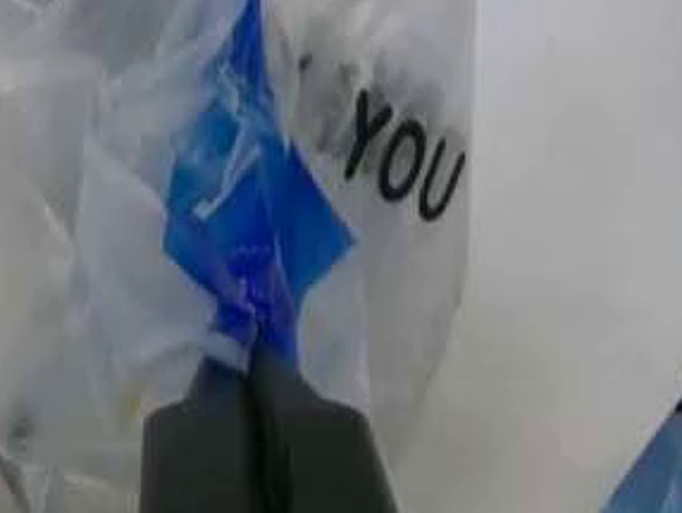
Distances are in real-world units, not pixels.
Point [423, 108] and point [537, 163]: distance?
0.144 metres

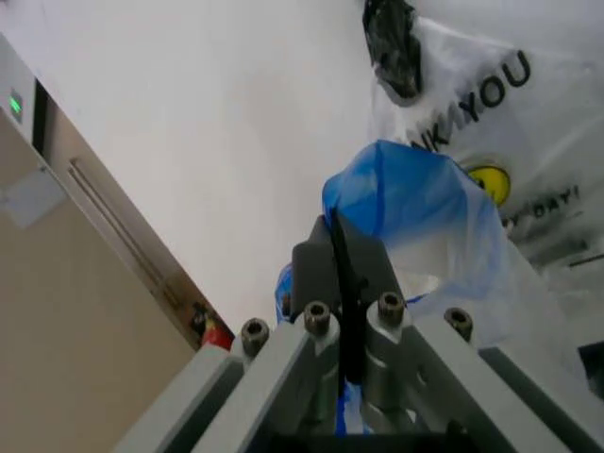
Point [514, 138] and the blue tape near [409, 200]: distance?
0.338 metres

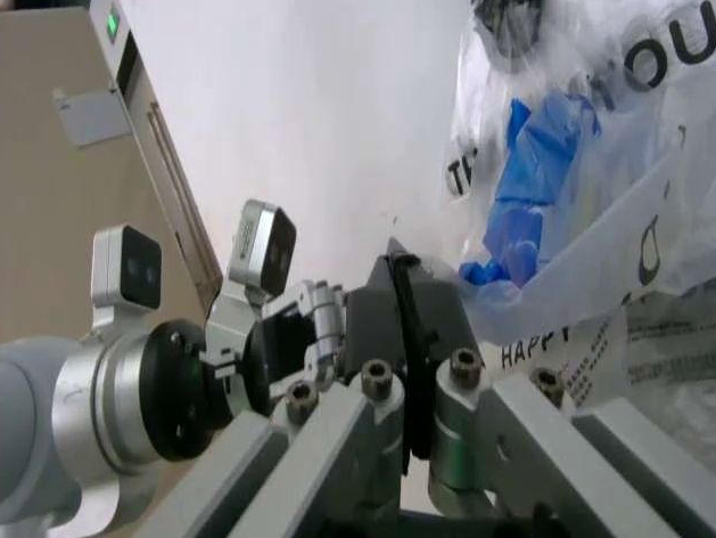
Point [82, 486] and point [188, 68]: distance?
0.691 metres

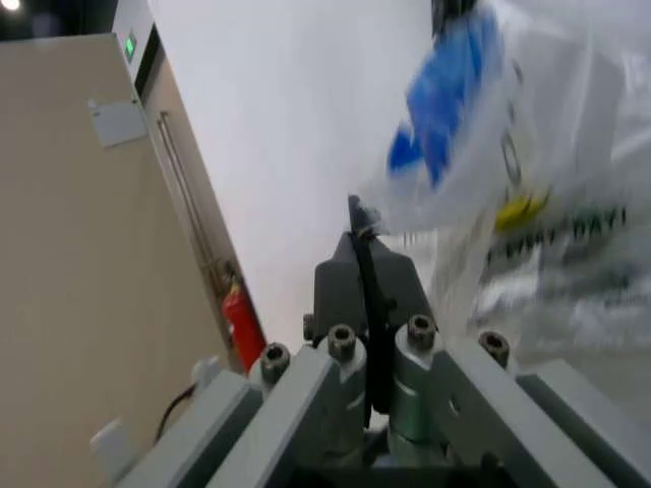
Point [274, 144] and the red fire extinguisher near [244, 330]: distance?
0.484 metres

